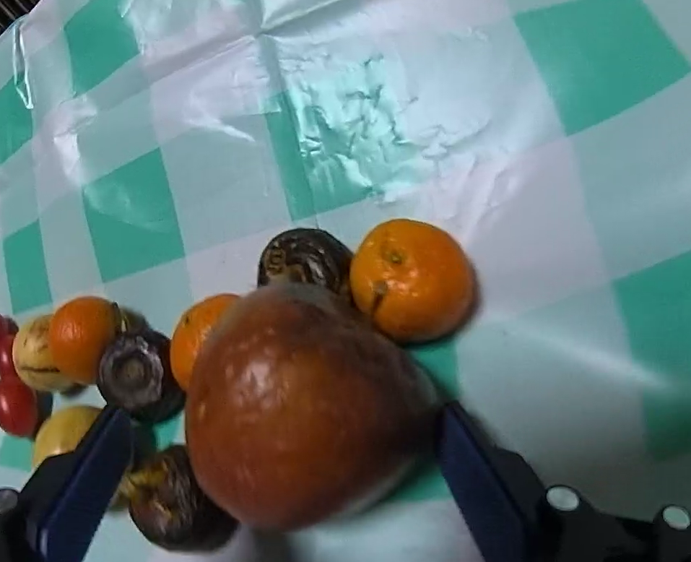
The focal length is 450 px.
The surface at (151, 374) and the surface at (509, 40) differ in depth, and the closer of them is the surface at (509, 40).
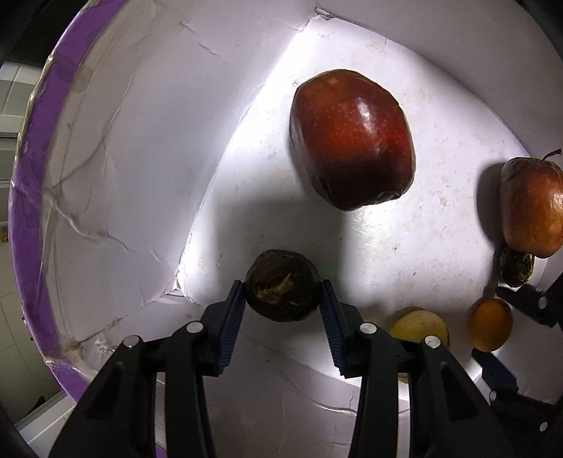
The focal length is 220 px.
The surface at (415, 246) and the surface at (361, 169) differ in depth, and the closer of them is the surface at (361, 169).
